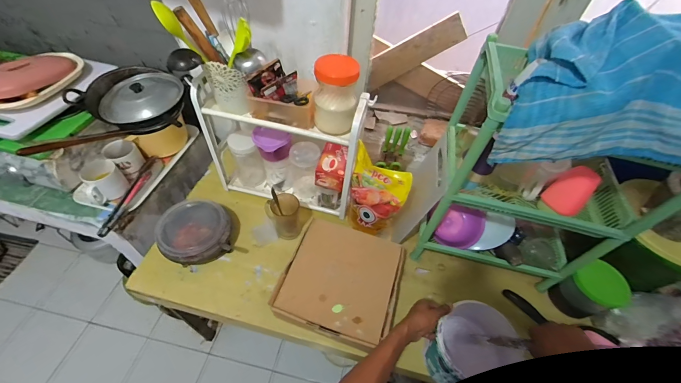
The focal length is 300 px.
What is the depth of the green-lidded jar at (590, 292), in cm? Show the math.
Opposite edges: (560, 311), (623, 275)
True size parallel to the image plane ≈ 18.4 cm
Size in pixels = sqrt((623 - 560)^2 + (311 - 275)^2) = 73 px
Distance = focal length * true size / size in pixels = 300 * 18.4 / 73 = 75.6 cm
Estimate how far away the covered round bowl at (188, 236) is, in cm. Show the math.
Opposite edges: (154, 233), (231, 233)
True size parallel to the image plane ≈ 21.3 cm
Size in pixels = 231 - 154 = 77 px
Distance = focal length * true size / size in pixels = 300 * 21.3 / 77 = 83.0 cm
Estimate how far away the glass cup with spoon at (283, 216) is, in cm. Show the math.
Opposite edges: (283, 192), (285, 239)
True size parallel to the image plane ≈ 13.5 cm
Size in pixels = sqrt((285 - 283)^2 + (239 - 192)^2) = 47 px
Distance = focal length * true size / size in pixels = 300 * 13.5 / 47 = 86.2 cm
